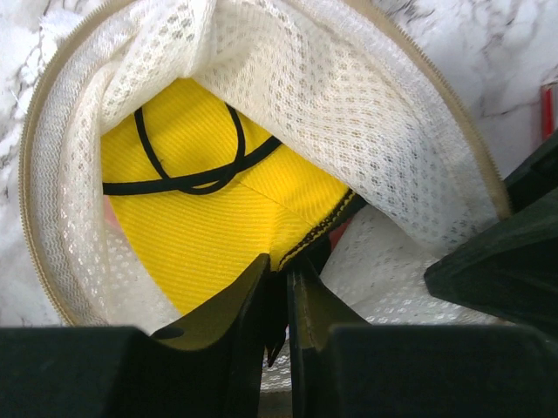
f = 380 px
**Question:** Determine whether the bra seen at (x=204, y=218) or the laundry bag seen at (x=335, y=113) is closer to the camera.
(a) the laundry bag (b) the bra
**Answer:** a

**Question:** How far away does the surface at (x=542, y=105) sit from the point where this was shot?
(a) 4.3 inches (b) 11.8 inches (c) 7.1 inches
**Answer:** c

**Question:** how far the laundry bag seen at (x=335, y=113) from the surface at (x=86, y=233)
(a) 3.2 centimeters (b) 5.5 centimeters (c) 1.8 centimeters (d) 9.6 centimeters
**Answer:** d

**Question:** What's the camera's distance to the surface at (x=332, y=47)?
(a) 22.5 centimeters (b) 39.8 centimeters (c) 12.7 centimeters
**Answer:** c

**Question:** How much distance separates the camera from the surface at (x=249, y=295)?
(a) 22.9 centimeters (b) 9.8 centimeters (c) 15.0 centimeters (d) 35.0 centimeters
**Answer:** b

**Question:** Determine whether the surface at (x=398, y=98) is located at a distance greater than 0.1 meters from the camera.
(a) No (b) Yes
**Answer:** b

